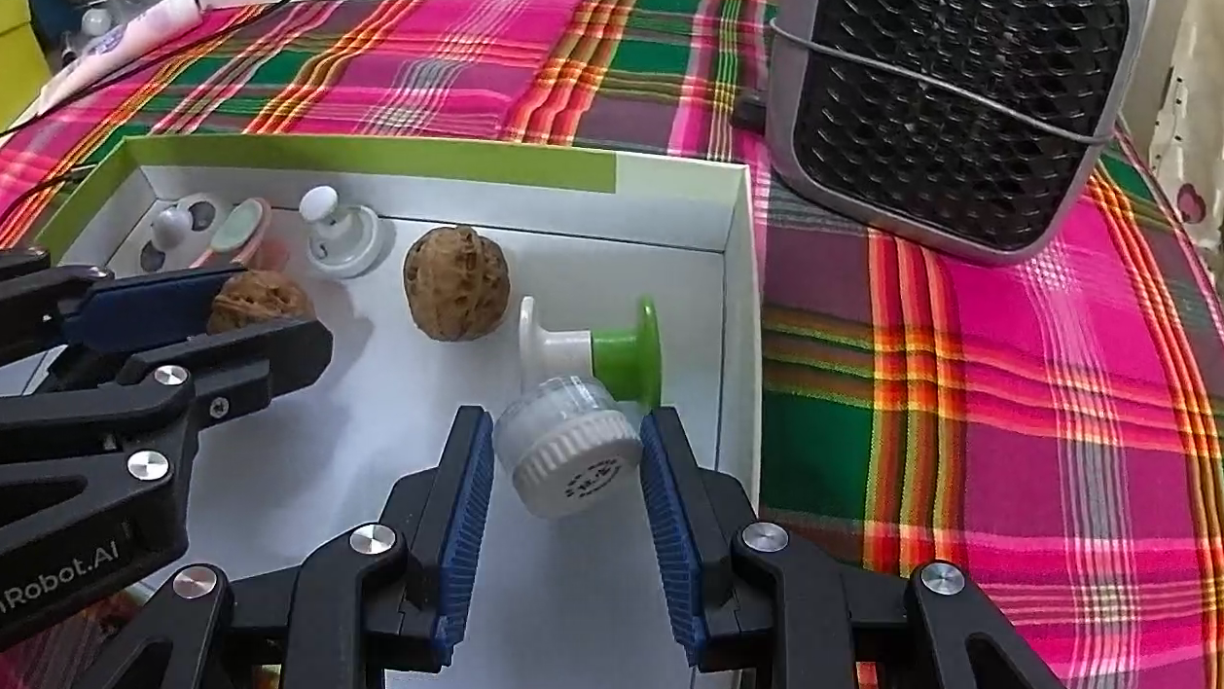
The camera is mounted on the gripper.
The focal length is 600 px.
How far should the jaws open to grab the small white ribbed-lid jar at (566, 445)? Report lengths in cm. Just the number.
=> 2.5
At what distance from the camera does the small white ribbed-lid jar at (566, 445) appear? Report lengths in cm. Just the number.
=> 10.4
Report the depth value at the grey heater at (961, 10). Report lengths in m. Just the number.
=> 0.122
